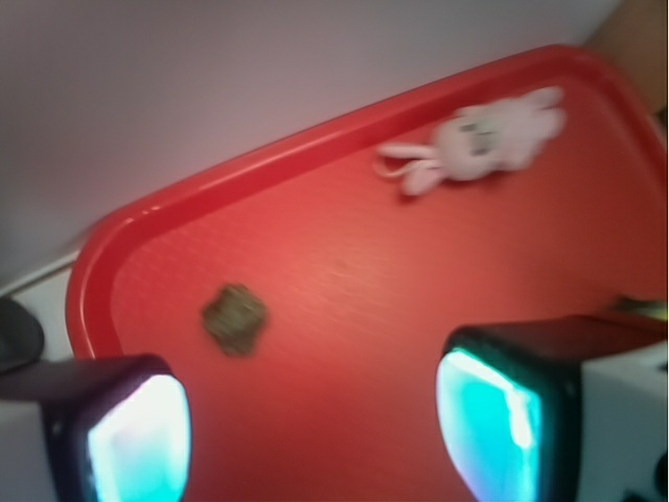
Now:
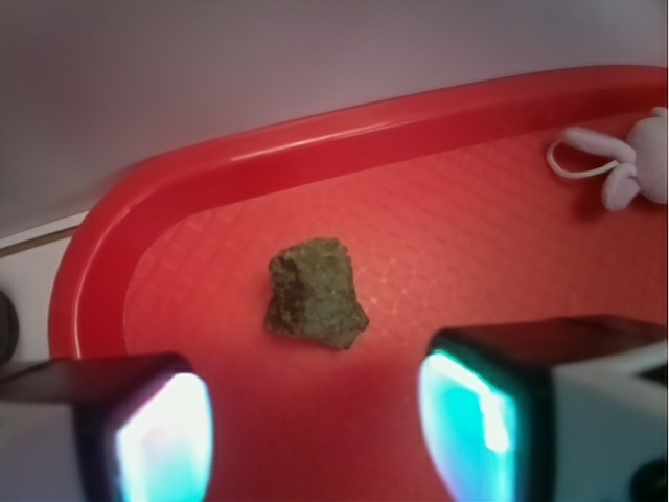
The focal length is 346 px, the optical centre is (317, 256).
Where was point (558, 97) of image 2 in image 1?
[375, 125]
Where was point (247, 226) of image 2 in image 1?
[181, 244]
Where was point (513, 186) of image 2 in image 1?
[354, 189]
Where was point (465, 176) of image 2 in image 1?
[320, 188]
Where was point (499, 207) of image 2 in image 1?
[345, 205]
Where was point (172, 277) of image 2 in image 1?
[139, 284]
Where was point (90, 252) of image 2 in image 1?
[85, 276]
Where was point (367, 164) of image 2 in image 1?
[253, 192]
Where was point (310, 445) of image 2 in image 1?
[239, 371]
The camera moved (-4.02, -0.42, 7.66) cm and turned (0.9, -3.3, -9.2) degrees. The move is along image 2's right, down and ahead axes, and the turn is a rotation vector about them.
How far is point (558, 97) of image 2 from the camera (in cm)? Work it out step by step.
Match in image 1: (375, 125)
Lens distortion: too large to triangulate
Estimated depth ≈ 13.5 cm
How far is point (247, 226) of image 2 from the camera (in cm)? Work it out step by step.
Match in image 1: (181, 244)
Lens distortion: small
With the camera's turn undone = (181, 244) rotated by (-0.9, 3.3, 9.2) degrees = (207, 230)
Shift in x = 207 − 247 = -40 px
Pixels from centre = 207 − 317 = -110 px
Depth = (focal length × move right − pixels from centre × move ahead) ÷ shift = (346 × (-4.02) − (-110) × 7.66) ÷ (-40) = (-1390.92 − (-842.6)) ÷ (-40) = -548.32 ÷ (-40) = 13.7 cm
